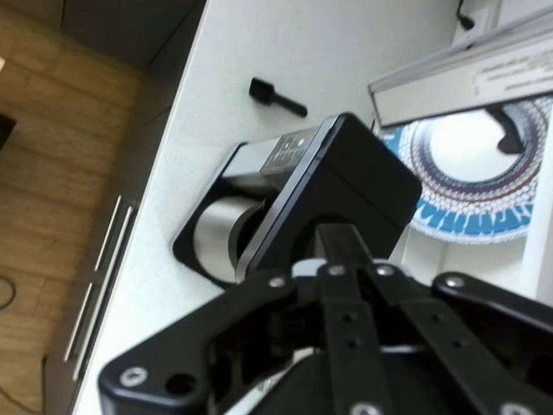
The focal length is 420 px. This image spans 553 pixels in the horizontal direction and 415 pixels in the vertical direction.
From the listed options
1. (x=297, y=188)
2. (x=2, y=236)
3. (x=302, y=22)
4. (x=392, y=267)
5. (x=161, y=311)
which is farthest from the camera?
(x=2, y=236)

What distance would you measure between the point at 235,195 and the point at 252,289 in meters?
0.65

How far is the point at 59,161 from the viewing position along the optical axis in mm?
1518

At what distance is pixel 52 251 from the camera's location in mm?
1503

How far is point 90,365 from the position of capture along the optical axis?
0.69 m

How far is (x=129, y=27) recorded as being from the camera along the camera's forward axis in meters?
1.35

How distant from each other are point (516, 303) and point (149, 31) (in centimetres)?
143.2

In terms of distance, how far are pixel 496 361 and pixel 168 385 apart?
0.07m

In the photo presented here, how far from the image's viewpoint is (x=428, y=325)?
9.7 cm

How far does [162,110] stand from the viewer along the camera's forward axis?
2.823 feet

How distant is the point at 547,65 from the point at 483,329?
157 millimetres

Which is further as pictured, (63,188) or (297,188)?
(63,188)

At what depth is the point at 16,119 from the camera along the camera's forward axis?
4.780 feet

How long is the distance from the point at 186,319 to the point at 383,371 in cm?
4.9

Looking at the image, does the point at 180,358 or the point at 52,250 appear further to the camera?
the point at 52,250

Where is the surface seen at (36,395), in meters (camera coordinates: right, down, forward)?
(-0.858, 0.669, 1.468)

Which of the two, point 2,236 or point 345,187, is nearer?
point 345,187

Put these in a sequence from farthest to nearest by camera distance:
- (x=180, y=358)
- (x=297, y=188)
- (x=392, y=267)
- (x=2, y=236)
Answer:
(x=2, y=236) > (x=297, y=188) > (x=392, y=267) > (x=180, y=358)

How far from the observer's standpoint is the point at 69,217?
153.2 cm

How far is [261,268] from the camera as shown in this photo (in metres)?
0.47

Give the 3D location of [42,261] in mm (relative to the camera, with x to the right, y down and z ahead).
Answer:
(-843, 194, 1487)

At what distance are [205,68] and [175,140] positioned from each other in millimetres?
148

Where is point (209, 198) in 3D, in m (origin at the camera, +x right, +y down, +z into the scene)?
(-0.120, -0.016, 0.745)
